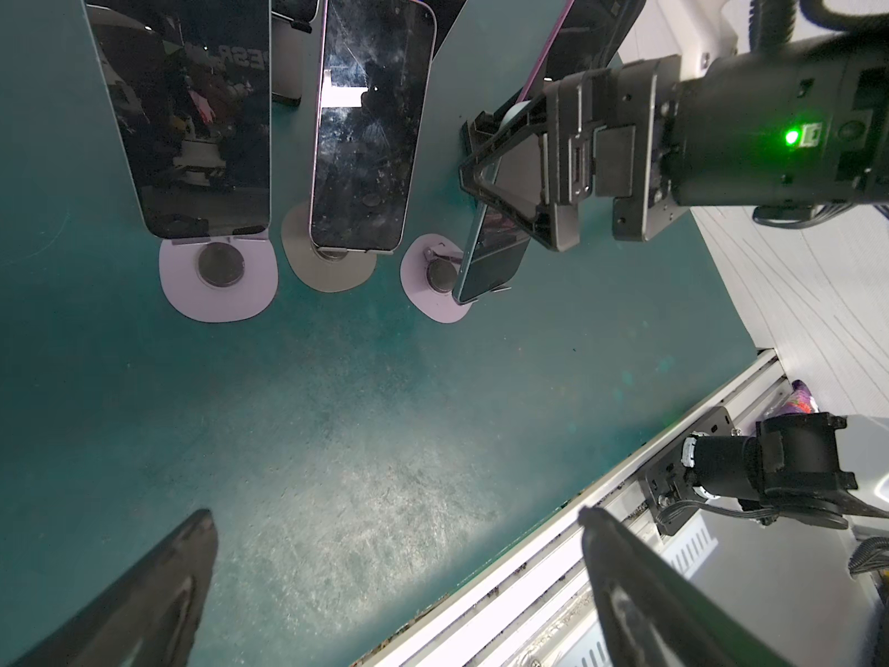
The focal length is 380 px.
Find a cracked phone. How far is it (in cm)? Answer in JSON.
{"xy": [379, 35], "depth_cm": 22.5}
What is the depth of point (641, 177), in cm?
15.2
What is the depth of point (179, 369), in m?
0.265
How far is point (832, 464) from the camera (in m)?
0.321
